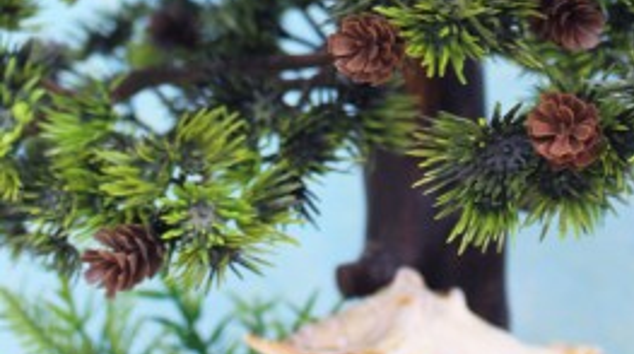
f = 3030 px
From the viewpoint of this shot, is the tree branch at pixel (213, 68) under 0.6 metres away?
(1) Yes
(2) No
2

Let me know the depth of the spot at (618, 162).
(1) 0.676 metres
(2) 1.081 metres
1

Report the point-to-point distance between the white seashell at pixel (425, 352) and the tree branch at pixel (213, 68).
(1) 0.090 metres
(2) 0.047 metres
1

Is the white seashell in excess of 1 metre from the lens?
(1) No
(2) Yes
1

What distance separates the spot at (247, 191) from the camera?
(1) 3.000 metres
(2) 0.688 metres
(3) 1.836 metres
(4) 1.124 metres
2

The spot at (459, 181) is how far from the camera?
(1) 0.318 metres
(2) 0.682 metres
2

